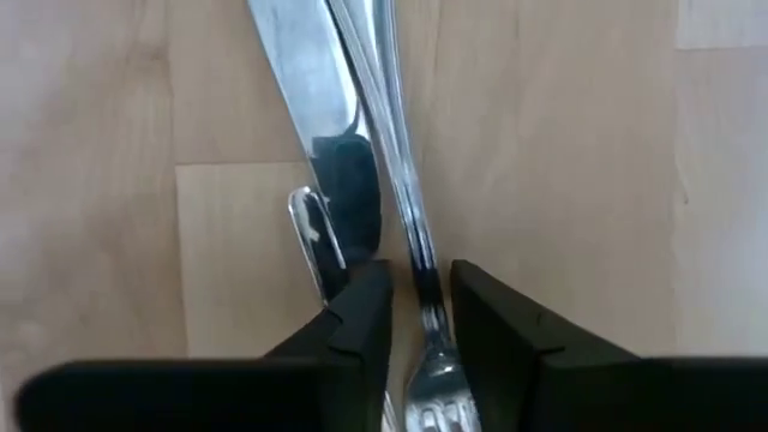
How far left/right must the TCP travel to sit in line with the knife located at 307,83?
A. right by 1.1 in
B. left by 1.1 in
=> B
